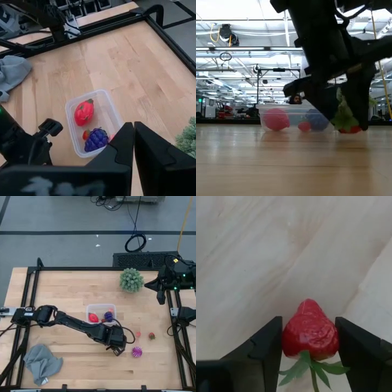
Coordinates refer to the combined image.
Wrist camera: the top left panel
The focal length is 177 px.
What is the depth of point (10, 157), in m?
0.310
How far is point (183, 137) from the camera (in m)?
0.335
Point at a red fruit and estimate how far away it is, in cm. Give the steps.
Pixel: (84, 111)
Opposite edges: (84, 101), (84, 125)
Size in pixels = 125 - 101 = 24 px
Physical size ≈ 6.4 cm
Depth = focal length * physical size / size in pixels = 177 * 6.4 / 24 = 47.2 cm
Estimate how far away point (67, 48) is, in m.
0.711
